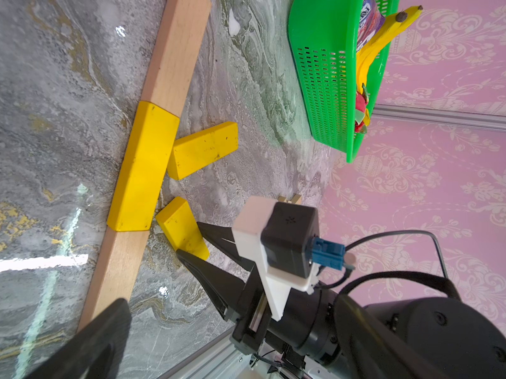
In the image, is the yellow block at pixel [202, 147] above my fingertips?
Yep.

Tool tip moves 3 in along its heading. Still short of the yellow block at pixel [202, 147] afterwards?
Yep.

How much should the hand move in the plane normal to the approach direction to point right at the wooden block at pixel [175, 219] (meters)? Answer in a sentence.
The in-plane displacement from the gripper axis to the wooden block at pixel [175, 219] amounts to 0.054 m left and 0.027 m down.

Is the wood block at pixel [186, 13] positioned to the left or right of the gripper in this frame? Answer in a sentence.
The wood block at pixel [186, 13] is positioned to the gripper's left.

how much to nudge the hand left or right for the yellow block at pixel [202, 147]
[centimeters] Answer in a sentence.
Measured left/right from the fingertips, the yellow block at pixel [202, 147] sits 2.9 cm left.

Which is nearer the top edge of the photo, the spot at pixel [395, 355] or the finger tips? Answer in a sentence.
The finger tips are closer to the top edge than the spot at pixel [395, 355].

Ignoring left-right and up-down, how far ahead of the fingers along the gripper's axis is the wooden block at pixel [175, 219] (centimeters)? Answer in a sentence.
For the fingertips to be even with the wooden block at pixel [175, 219], the arm must advance 10.2 cm.

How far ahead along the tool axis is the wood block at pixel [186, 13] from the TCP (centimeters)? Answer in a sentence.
The remaining forward travel before the fingers are even with the wood block at pixel [186, 13] is 12.9 cm.

